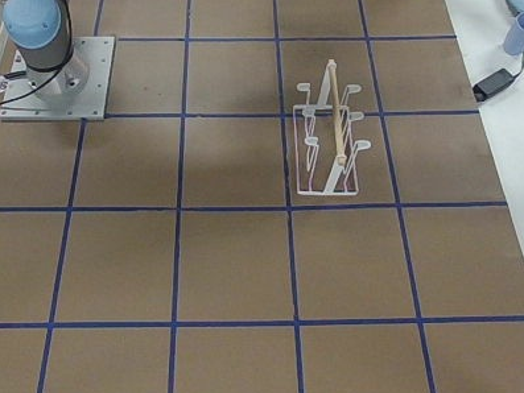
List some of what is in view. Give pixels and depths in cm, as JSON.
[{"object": "white wire cup rack", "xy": [326, 148], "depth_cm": 113.2}, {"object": "black power adapter", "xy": [481, 90], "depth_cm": 127.0}]
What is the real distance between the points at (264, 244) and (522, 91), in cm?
84.0
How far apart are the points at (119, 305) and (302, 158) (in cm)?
50.4
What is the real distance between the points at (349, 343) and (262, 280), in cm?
20.2
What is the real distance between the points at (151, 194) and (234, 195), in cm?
18.6
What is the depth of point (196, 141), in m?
1.147
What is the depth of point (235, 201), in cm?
107.1
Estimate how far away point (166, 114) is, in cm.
118.4
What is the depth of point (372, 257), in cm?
100.6
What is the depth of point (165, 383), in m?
0.896
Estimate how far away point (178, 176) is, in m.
1.102
